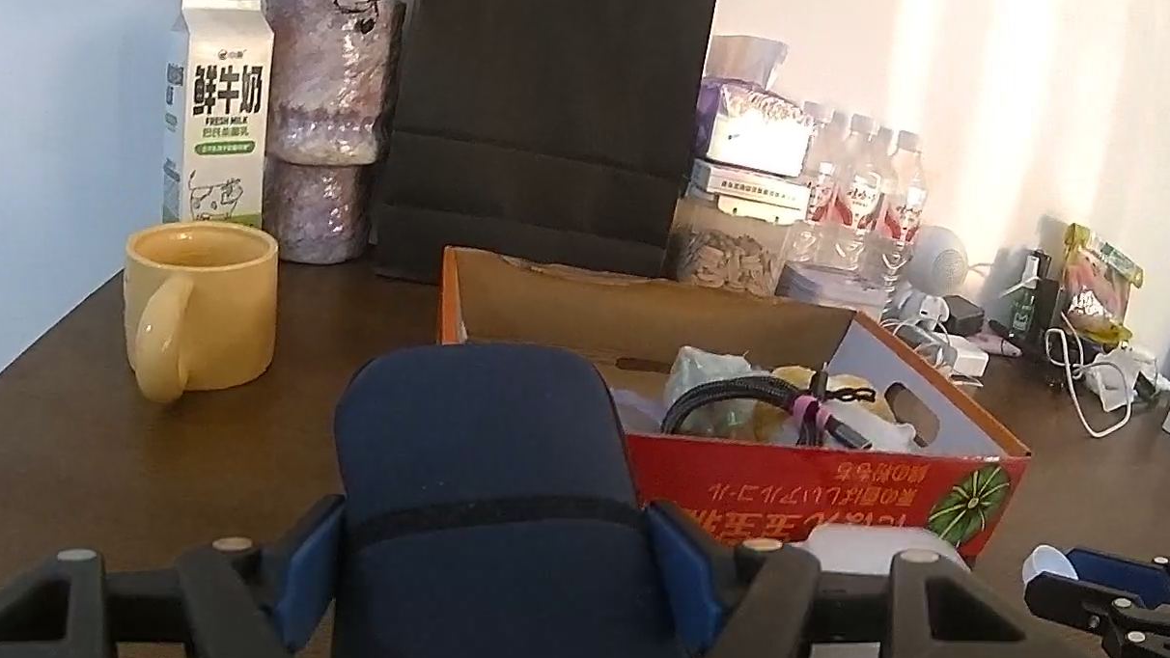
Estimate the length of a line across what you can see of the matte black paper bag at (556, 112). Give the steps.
True span ≈ 25.8 cm
Opposite edges: (400, 86), (692, 136)
Span in pixels = √((692 − 400)² + (136 − 86)²) = 296 px
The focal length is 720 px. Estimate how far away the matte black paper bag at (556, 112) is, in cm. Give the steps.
Distance = focal length × true span ÷ span in pixels = 720 × 25.8 ÷ 296 = 62.8 cm
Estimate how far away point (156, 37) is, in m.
0.651
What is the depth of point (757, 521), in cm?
32.0
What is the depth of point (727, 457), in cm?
30.0
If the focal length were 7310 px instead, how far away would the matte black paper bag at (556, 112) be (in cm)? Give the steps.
Distance = focal length × true span ÷ span in pixels = 7310 × 25.8 ÷ 296 = 637.2 cm
